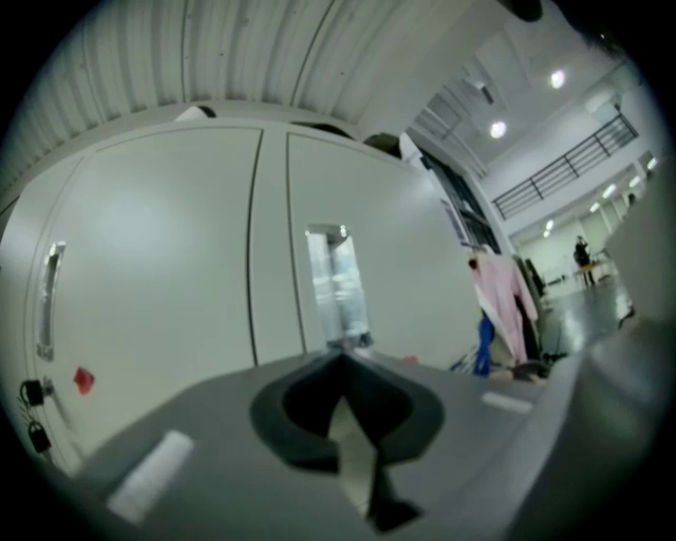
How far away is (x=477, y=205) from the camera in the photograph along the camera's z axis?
10.825ft

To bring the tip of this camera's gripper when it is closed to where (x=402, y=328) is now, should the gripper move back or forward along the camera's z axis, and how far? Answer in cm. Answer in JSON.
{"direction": "forward", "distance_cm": 2.7}

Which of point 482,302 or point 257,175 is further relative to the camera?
point 482,302

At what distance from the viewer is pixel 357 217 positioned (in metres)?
0.159

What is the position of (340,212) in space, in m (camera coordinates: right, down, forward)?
(0.002, -0.056, 0.151)

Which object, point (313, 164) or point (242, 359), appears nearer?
point (242, 359)

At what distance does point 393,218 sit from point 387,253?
0.055 metres

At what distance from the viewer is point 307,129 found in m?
0.181

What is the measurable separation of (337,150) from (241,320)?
0.228 meters

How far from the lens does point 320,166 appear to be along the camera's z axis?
16.3 centimetres

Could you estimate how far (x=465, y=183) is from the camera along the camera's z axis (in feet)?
11.381

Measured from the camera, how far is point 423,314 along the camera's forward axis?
0.153 m

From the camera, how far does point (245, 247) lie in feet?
0.343

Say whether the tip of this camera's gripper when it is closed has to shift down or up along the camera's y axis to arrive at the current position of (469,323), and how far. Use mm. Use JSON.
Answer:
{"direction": "down", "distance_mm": 25}

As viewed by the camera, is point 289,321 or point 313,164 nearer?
point 289,321

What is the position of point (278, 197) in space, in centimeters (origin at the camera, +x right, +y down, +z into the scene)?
(-5.4, -6.5, 12.9)

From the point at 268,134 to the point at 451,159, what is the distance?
4.809 metres

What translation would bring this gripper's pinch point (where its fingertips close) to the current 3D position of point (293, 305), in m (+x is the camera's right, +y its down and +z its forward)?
(-0.040, -0.029, -0.004)

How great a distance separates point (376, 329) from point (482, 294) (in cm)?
83.0

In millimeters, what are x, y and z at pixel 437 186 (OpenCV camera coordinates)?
(1112, -945, 1506)

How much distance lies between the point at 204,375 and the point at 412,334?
168 millimetres

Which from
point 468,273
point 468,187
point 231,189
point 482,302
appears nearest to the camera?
point 231,189

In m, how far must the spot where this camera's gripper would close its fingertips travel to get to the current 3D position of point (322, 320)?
0.026

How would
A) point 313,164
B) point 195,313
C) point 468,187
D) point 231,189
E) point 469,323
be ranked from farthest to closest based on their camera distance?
point 468,187 > point 469,323 > point 313,164 > point 231,189 > point 195,313

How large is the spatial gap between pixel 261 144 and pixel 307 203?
10.0 centimetres

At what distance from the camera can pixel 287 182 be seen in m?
0.138

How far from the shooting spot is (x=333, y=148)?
0.612ft
